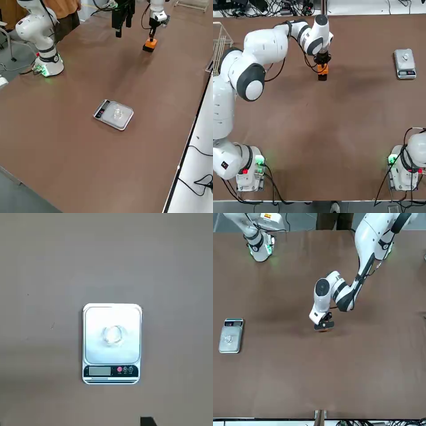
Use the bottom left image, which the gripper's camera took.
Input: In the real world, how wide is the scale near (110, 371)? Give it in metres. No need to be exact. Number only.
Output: 0.14
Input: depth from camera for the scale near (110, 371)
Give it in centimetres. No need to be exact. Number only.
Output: 60
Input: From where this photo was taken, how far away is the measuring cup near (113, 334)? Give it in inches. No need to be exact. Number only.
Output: 23
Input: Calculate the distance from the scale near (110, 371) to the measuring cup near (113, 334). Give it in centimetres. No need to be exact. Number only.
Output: 9
